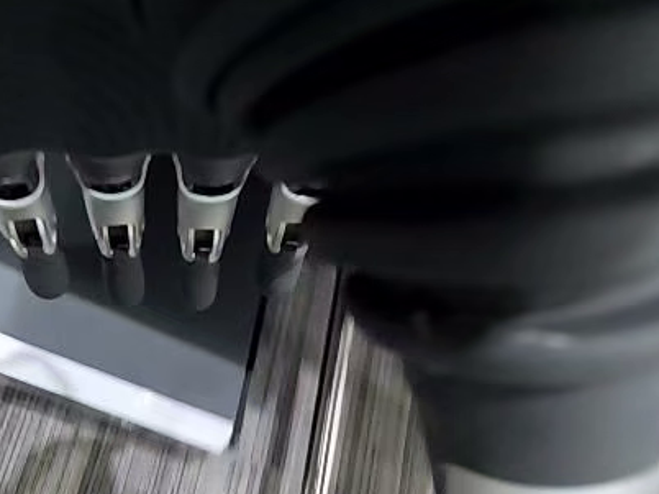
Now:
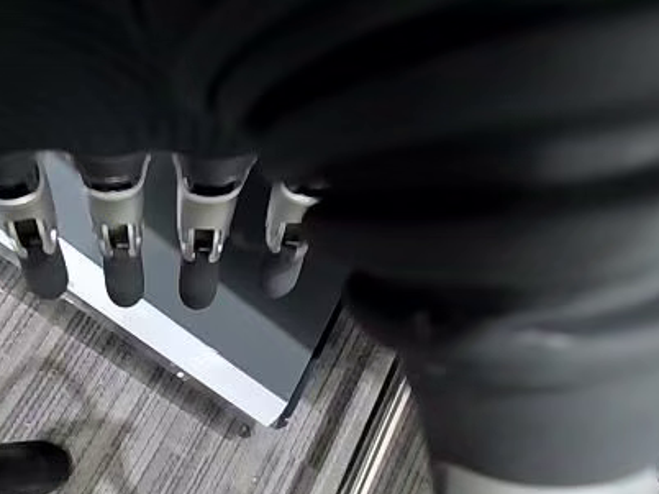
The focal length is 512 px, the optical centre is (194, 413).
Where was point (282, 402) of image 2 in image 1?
[230, 421]
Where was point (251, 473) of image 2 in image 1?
[219, 491]
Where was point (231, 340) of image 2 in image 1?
[166, 377]
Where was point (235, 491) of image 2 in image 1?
out of view
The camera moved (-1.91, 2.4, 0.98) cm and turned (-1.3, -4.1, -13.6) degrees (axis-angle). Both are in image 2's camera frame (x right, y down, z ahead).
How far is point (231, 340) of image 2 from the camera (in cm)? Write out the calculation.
In image 1: (166, 377)
Lens distortion: small
Corrected for the turn = (166, 377) rotated by (1.3, 4.1, 13.6) degrees = (213, 364)
Shift in y = 364 - 340 = 24 px
Pixels from centre = 364 - 413 = -49 px
Depth = (focal length * move down - pixels from centre * move ahead) / shift = (512 * 2.4 - (-49) * 0.98) / 24 = (1228.8 - (-48.02)) / 24 = 1276.82 / 24 = 53.2 cm
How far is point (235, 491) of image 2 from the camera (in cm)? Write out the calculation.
In image 1: out of view, so can't triangulate
Depth by eye: about 70.6 cm
